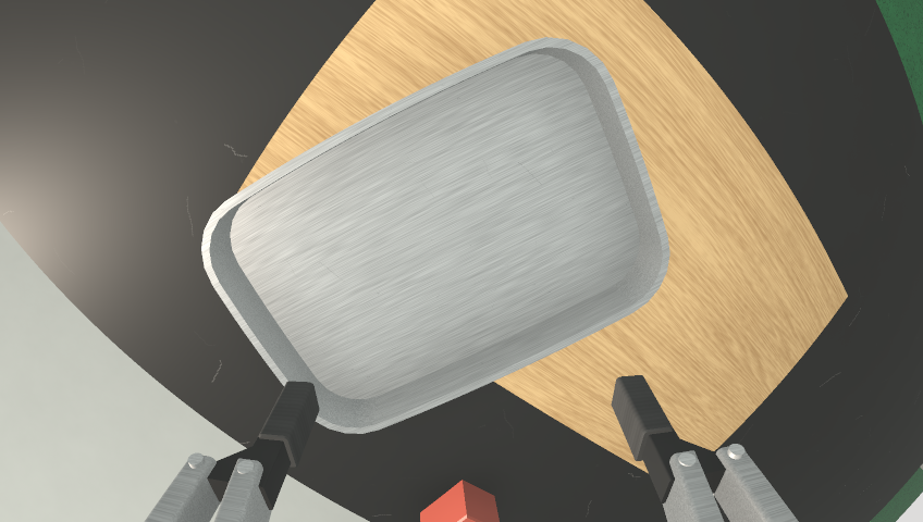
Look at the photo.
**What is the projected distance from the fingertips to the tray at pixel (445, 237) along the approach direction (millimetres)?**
about 133 millimetres

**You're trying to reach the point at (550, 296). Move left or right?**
right

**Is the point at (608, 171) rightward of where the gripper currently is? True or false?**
true

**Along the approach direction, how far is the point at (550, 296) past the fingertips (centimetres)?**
about 13.7 centimetres

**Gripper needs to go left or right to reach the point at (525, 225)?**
right

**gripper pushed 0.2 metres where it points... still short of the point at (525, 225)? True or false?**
false

